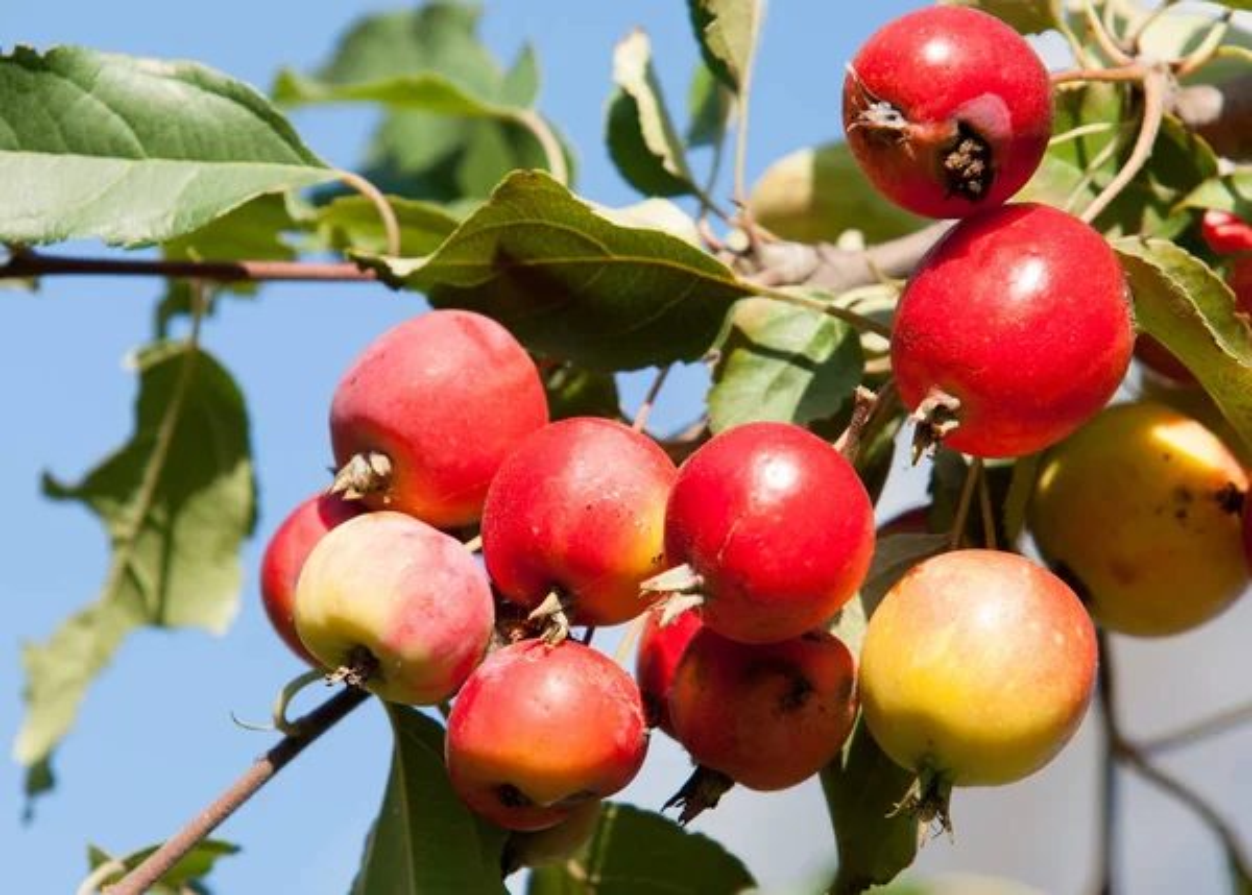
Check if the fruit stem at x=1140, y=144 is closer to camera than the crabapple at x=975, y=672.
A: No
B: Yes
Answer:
A
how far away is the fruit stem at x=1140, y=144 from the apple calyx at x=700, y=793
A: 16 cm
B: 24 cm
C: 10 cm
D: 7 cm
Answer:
C
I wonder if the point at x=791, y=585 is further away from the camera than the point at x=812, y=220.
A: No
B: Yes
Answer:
A
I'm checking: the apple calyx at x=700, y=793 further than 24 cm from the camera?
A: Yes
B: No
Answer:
A
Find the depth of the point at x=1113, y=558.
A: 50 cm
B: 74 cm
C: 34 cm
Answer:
C
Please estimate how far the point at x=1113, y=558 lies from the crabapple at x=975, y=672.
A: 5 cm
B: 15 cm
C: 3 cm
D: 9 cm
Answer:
A
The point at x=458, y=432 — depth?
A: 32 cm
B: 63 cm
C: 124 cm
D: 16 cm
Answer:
A
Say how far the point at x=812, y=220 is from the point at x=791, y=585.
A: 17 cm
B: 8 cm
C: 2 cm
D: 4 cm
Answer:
A
